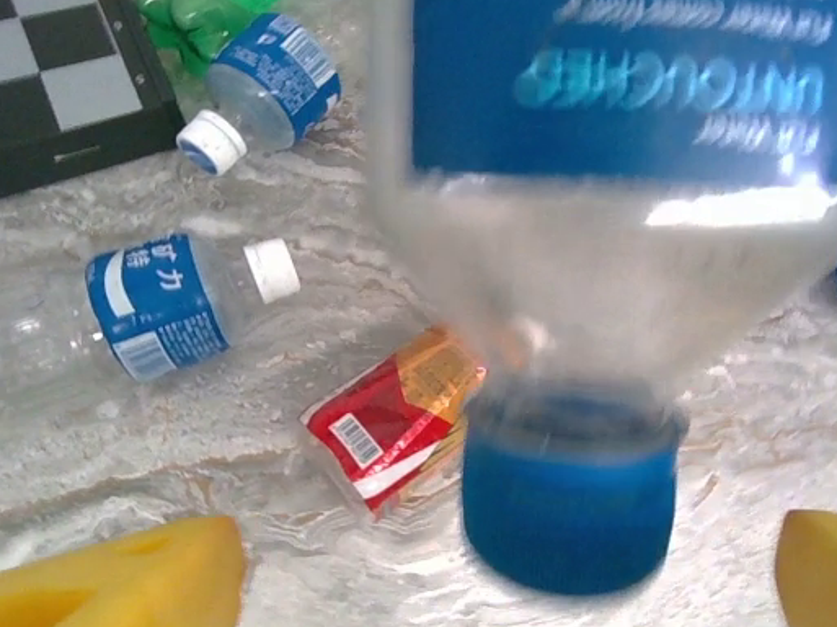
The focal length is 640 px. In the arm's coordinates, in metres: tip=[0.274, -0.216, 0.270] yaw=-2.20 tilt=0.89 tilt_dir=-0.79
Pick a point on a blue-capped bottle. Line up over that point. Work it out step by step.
Blue-capped bottle: at (273, 80)
Spot straight below the gripper: (407, 583)
Offset right in the picture ≈ -0.091 m
Offset up in the picture ≈ 0.247 m
Picture right, in the arm's axes = (cos(yaw), sin(yaw)) = (cos(-2.20), sin(-2.20)) = (-0.589, -0.808)
Picture up, in the arm's axes = (-sin(yaw), cos(yaw)) = (0.808, -0.589)
Move = offset right × picture right + offset up × picture up = -0.091 × (-0.589, -0.808) + 0.247 × (0.808, -0.589) = (0.253, -0.072) m
Goal = tip + move = (0.274, -0.216) + (0.253, -0.072) = (0.527, -0.288) m
Length of the move = √(0.253² + (-0.072)²) = 0.263 m
Already lined up (within 0.02 m)? 0.263 ≥ 0.02, so no
